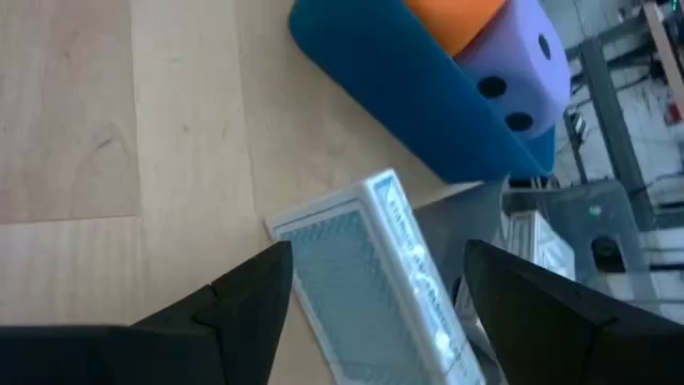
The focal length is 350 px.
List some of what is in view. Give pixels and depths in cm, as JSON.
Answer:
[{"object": "small white-grey printed cube", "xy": [363, 278], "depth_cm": 12.7}]

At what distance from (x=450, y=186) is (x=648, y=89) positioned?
8.366 ft

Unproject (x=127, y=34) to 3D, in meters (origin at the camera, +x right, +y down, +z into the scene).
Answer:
(-0.088, -0.065, 0.140)

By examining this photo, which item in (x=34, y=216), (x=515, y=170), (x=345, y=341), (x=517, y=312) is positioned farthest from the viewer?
(x=515, y=170)

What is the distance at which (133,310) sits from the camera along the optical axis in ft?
0.397

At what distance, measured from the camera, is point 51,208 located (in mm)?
113

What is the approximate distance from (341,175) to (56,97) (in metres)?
0.127

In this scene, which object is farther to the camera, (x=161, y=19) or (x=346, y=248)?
(x=161, y=19)

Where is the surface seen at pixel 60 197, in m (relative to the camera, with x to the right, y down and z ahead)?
(-0.095, 0.001, 0.115)

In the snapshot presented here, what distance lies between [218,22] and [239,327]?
0.154 metres

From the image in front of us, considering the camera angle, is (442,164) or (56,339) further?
(442,164)

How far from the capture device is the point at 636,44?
2.022m

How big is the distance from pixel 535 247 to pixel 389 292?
14.9 centimetres

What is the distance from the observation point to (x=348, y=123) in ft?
0.685

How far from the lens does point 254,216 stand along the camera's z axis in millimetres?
158

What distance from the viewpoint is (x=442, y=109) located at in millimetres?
196

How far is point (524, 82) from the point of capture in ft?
0.654

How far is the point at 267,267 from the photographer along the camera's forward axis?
0.273 ft
